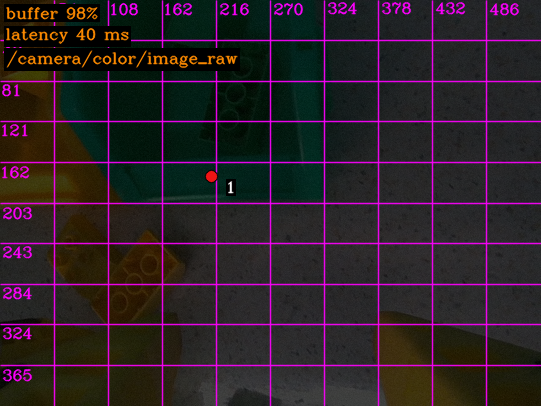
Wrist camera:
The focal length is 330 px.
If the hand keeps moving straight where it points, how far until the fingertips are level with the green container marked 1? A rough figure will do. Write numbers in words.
ten centimetres
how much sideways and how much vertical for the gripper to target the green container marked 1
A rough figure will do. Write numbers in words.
left by three centimetres, up by one centimetre
